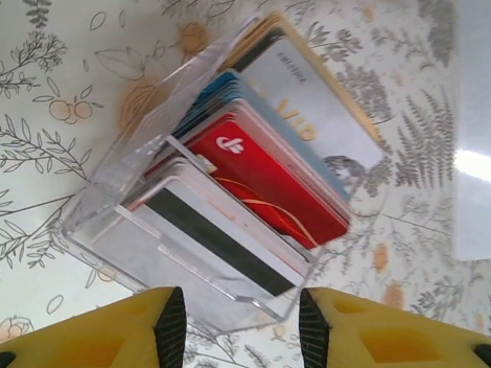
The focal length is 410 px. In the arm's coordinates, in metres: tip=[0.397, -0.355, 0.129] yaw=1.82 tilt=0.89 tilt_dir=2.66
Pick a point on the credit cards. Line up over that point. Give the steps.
Credit cards: at (264, 179)
Spot straight below the gripper: (81, 268)
Offset right in the picture ≈ 0.057 m
Offset up in the picture ≈ 0.037 m
Picture right, in the arm's axes = (cos(yaw), sin(yaw)) = (cos(1.82), sin(1.82)) = (-0.247, 0.969)
Picture up, in the arm's axes = (-sin(yaw), cos(yaw)) = (-0.969, -0.247)
Move = offset right × picture right + offset up × picture up = 0.057 × (-0.247, 0.969) + 0.037 × (-0.969, -0.247) = (-0.050, 0.046) m
Goal = tip + move = (0.397, -0.355) + (-0.050, 0.046) = (0.347, -0.309) m
Distance to move = √((-0.050)² + 0.046²) = 0.068 m
Already lined up (within 0.02 m)? 0.068 ≥ 0.02, so no
